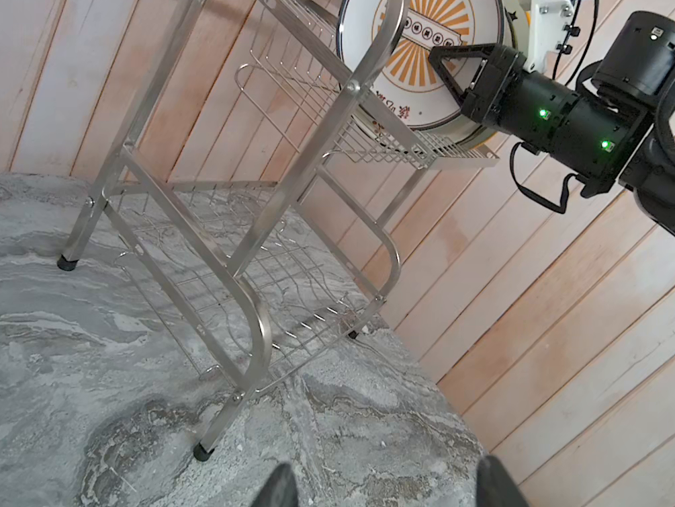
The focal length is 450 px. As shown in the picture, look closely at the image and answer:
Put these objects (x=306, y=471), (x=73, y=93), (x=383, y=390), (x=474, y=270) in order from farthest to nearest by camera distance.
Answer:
1. (x=474, y=270)
2. (x=383, y=390)
3. (x=73, y=93)
4. (x=306, y=471)

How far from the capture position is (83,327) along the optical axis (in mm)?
459

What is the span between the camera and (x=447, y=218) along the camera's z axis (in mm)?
790

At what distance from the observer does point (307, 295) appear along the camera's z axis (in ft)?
2.32

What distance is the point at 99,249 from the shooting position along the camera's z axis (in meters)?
0.54

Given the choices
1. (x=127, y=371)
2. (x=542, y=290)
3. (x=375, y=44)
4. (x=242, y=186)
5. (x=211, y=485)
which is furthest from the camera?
(x=242, y=186)

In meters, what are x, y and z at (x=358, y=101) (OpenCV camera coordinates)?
(0.016, -0.101, 0.317)

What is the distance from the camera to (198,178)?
75.7cm

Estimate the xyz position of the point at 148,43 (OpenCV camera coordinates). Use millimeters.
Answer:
(-220, -233, 548)

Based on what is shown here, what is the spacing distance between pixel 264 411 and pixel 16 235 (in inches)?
11.74

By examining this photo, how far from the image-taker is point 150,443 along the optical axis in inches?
16.51

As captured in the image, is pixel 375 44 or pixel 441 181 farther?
pixel 441 181

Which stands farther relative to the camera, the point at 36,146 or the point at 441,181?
the point at 441,181

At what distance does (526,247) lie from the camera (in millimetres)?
722

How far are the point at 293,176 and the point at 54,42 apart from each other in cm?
32.6

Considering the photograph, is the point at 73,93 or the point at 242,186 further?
the point at 242,186

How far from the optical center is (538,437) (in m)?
0.73

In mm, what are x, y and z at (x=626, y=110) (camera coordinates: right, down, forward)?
(241, -111, 345)

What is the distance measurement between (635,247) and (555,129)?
15.17 inches

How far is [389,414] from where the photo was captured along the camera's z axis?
62.8 cm

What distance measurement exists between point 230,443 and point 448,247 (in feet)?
1.58

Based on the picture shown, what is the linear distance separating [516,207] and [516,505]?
0.71m

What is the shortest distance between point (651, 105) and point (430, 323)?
0.55 meters
